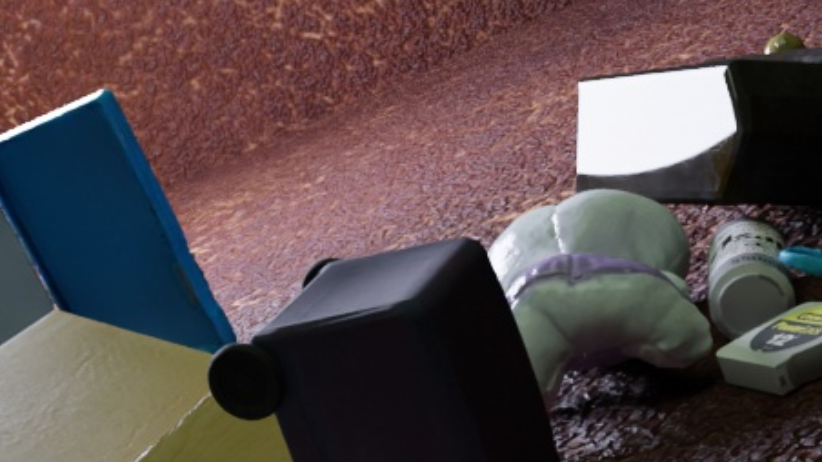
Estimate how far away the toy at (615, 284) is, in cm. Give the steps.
Edges: (605, 188), (654, 366)
Physical size ~ 10.2 cm
Size in pixels = sqrt((654 - 605)**2 + (366 - 188)**2) = 185 px
Focal length ~ 1670 px
Depth = focal length * physical size / size in pixels = 1670 * 10.2 / 185 = 92.1 cm
